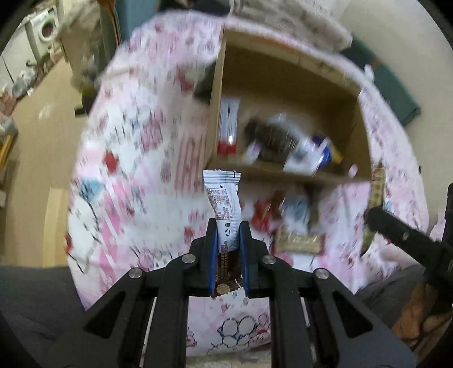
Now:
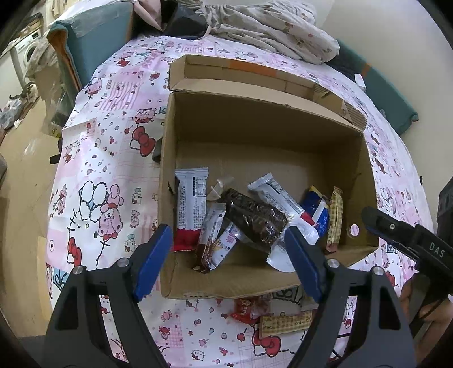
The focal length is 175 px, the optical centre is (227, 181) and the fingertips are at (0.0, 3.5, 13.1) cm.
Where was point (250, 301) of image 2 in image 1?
[268, 209]
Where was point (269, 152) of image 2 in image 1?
[285, 102]
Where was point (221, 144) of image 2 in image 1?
[249, 91]
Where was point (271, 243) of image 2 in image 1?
[287, 153]
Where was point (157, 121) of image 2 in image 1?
[195, 72]
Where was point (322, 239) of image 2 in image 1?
[324, 164]
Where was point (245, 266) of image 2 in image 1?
[268, 162]
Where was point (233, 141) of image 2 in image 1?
[259, 90]
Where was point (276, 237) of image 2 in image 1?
[291, 150]
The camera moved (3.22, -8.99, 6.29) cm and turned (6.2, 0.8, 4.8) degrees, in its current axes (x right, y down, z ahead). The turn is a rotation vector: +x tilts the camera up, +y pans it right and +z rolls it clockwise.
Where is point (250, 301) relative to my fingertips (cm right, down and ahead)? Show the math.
Same point in image 1: (268, 209)
Lens distortion: too large to triangulate
Depth by eye ≈ 18.7 cm
Right of the camera ≈ 3.0 cm
Down from the camera ≈ 15.6 cm
From the fingertips = (right, down, depth) - fingertips = (3.0, 15.6, 18.7) - (0.0, 3.5, 13.1) = (3.0, 12.1, 5.6) cm
Between the fingers? no
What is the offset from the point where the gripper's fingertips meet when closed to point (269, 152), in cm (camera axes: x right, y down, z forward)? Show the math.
Same point in image 1: (285, 102)
Lens distortion: too large to triangulate
Depth by eye ≈ 27.0 cm
Right of the camera ≈ 6.7 cm
Down from the camera ≈ -4.7 cm
From the fingertips = (right, down, depth) - fingertips = (6.7, -4.7, 27.0) - (0.0, 3.5, 13.1) = (6.7, -8.2, 13.9) cm
Between the fingers? no
